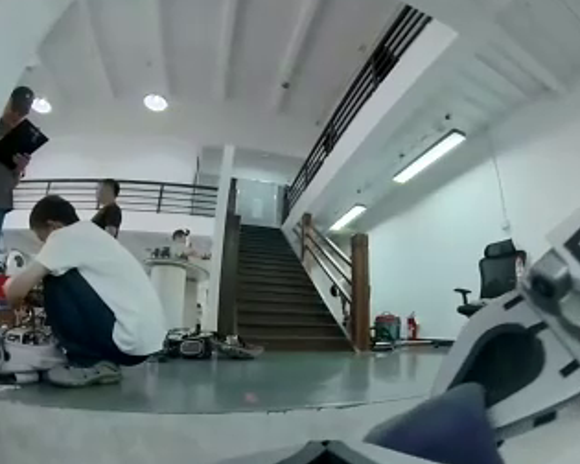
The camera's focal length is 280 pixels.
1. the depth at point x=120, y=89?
6.4 meters
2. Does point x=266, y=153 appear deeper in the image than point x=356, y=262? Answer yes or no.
yes
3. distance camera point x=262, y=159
7.5 meters
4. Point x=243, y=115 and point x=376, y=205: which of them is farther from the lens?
point x=243, y=115
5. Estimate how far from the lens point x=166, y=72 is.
6.2 meters
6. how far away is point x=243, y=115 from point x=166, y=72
2.1 meters
